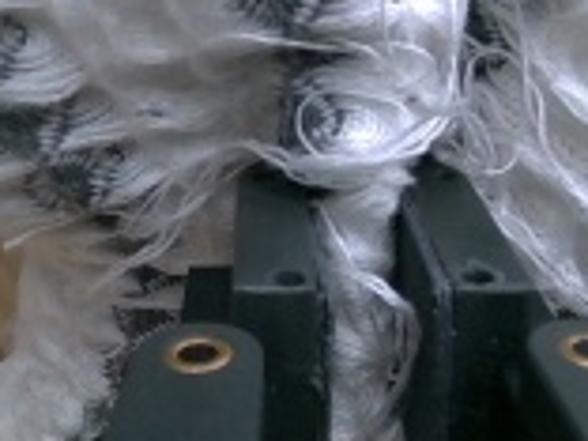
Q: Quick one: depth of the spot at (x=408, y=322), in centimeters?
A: ~9.0 centimeters
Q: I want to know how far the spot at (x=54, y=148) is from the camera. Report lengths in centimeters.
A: ~9.8 centimeters
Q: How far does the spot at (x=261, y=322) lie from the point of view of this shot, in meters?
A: ~0.077 meters
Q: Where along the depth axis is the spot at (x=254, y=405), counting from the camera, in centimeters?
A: ~6.5 centimeters
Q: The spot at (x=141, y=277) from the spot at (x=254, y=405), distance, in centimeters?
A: ~5.0 centimeters
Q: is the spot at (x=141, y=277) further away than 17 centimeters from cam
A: No
